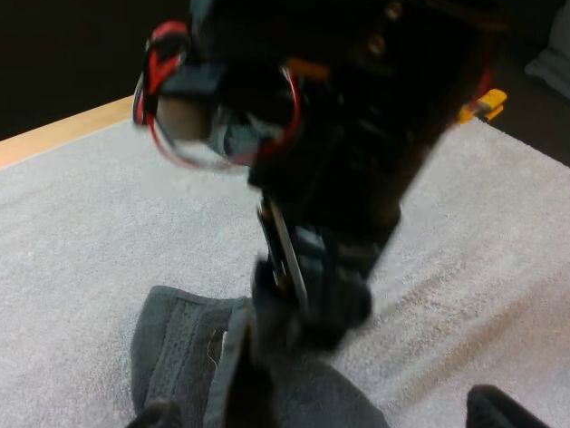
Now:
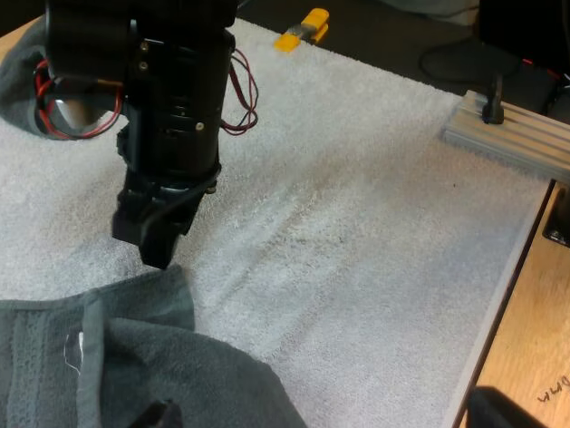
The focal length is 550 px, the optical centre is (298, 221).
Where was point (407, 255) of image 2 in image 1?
[543, 347]
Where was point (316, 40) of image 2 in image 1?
[488, 118]
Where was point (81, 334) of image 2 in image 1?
[225, 333]
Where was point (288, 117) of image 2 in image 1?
[447, 185]
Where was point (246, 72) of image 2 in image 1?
hidden
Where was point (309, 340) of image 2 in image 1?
[425, 402]
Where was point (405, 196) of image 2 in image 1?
[552, 288]
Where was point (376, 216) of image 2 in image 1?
[518, 300]
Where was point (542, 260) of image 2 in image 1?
out of view
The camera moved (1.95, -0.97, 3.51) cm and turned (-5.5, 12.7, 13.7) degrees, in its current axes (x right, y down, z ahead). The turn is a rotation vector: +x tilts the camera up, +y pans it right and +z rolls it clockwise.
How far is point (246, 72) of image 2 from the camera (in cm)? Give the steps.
Same point in image 1: hidden, so can't triangulate
Depth by eye ≈ 68.0 cm
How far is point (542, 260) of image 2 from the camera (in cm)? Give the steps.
Same point in image 1: out of view, so can't triangulate
Depth by eye ≈ 52.3 cm
